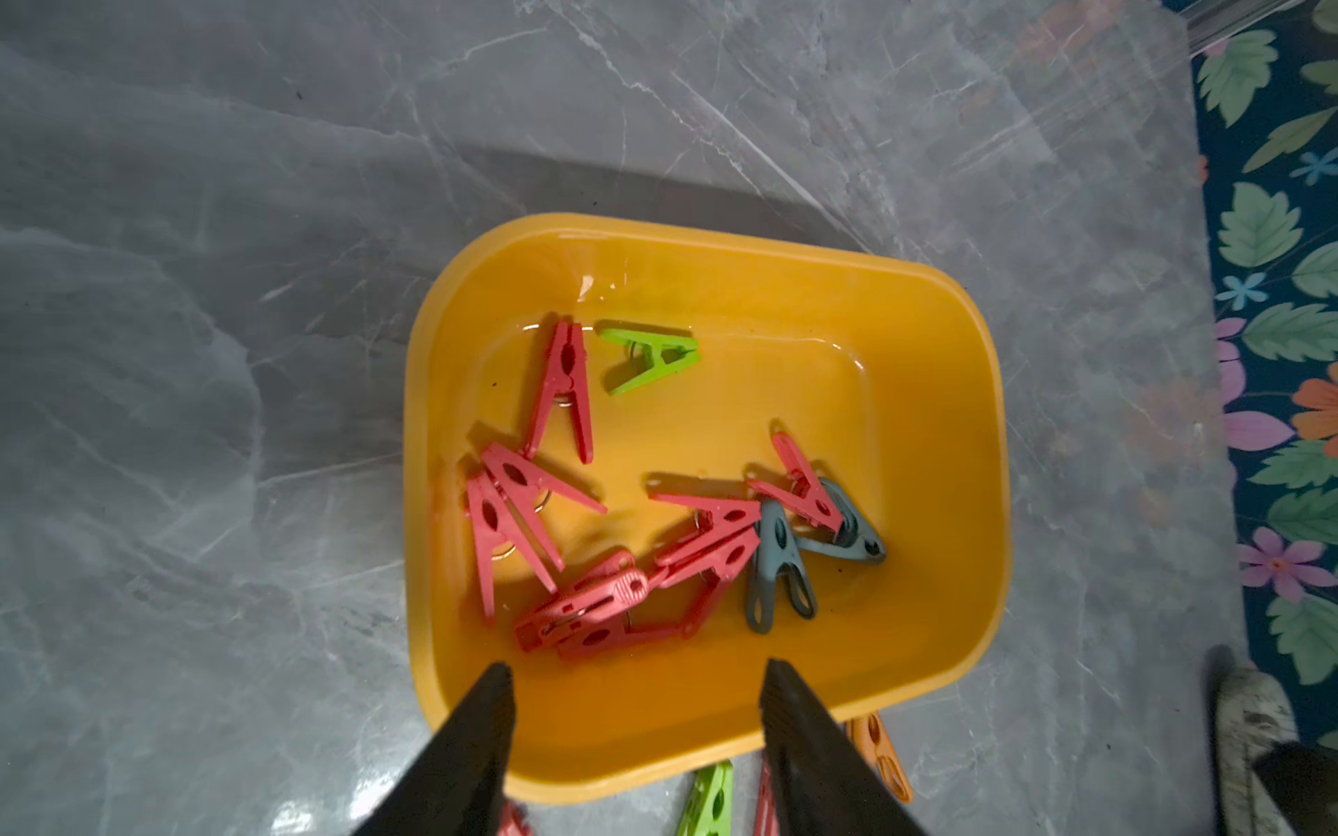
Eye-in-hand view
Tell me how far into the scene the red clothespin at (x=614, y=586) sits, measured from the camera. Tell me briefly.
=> The red clothespin at (x=614, y=586) sits 184mm from the camera.
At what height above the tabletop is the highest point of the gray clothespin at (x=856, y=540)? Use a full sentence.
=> Measured up from the tabletop, the highest point of the gray clothespin at (x=856, y=540) is at 19mm.
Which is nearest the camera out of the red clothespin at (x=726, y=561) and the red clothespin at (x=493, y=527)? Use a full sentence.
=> Of the red clothespin at (x=726, y=561) and the red clothespin at (x=493, y=527), the camera is closer to the red clothespin at (x=493, y=527).
